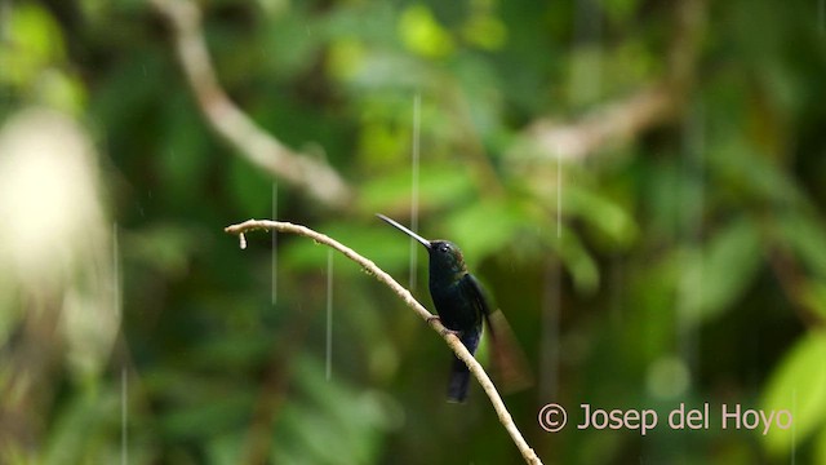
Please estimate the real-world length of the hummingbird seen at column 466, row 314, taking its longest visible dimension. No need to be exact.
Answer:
5 inches.
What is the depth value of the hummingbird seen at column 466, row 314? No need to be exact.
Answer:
42 inches.
